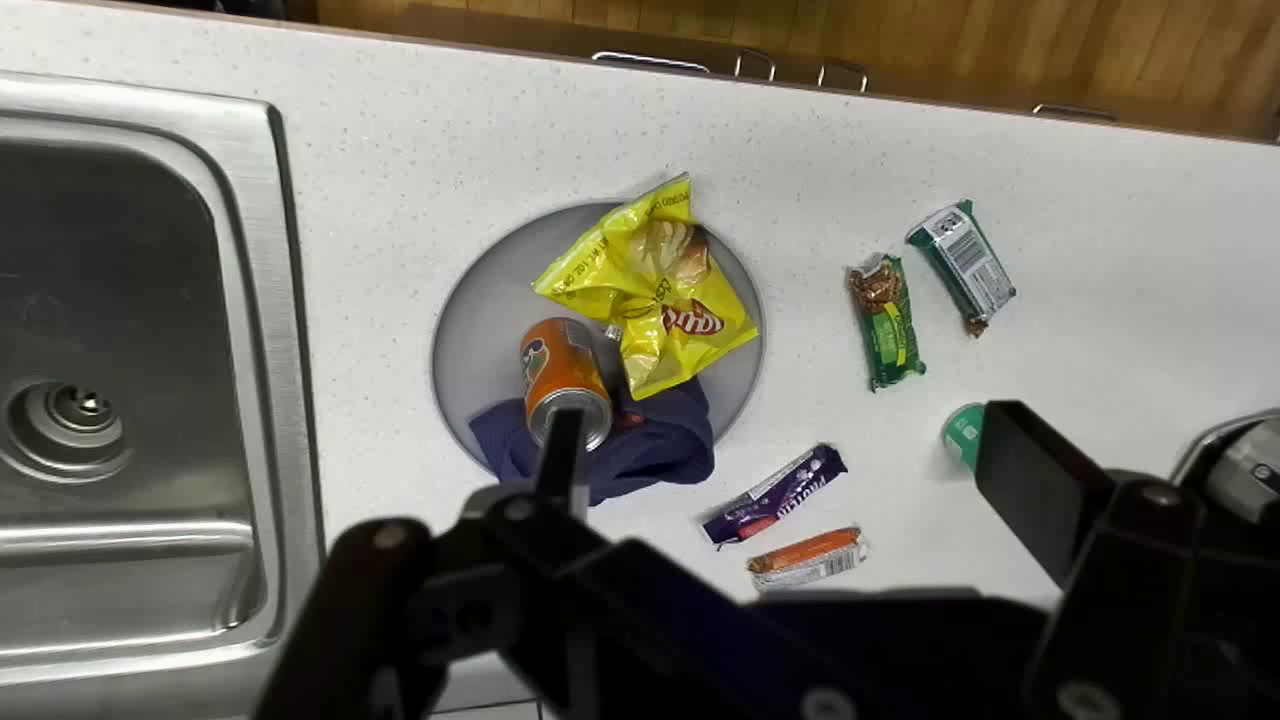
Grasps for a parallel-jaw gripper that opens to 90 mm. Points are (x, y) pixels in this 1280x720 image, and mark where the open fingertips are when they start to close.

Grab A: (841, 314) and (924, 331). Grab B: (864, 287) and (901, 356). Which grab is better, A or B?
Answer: A

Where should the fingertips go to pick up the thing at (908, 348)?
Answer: [[851, 334], [912, 305]]

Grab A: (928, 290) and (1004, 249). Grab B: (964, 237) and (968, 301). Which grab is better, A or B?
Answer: A

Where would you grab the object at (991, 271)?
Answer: [[935, 292], [998, 247]]

